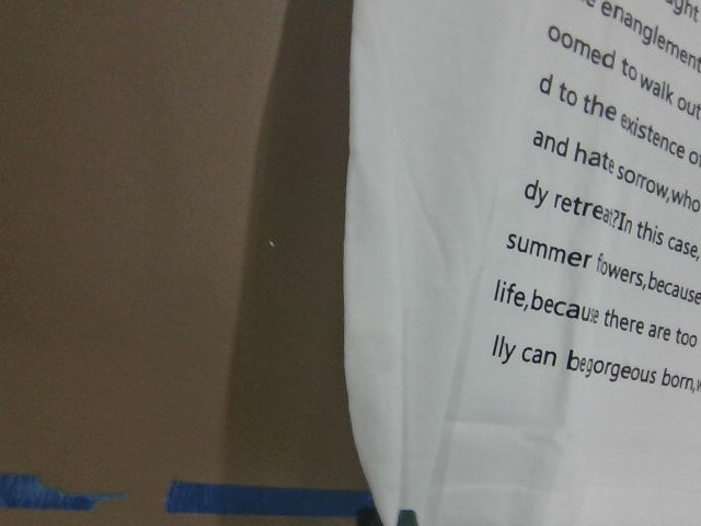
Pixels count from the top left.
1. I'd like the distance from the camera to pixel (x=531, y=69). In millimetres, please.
Depth: 207 millimetres.
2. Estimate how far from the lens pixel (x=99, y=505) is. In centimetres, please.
15.1 centimetres, roughly.
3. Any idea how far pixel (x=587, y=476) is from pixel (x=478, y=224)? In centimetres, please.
I get 13.0 centimetres.
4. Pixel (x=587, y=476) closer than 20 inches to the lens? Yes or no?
yes
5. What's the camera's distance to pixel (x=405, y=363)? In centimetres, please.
18.5 centimetres from the camera.
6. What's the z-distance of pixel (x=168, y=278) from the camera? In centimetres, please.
The camera is 15.8 centimetres from pixel (x=168, y=278).
